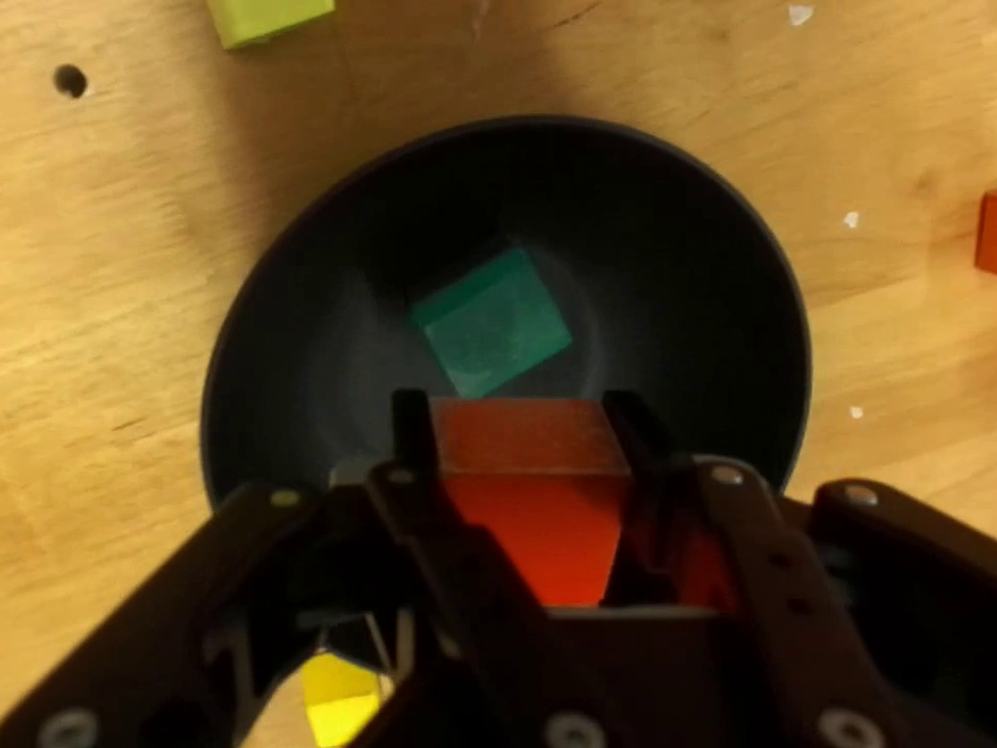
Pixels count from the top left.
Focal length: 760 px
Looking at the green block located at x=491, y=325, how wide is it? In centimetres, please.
3.9
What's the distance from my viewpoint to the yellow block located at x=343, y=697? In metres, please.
0.299
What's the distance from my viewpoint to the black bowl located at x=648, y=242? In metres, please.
0.234
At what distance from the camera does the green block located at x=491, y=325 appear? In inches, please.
9.0
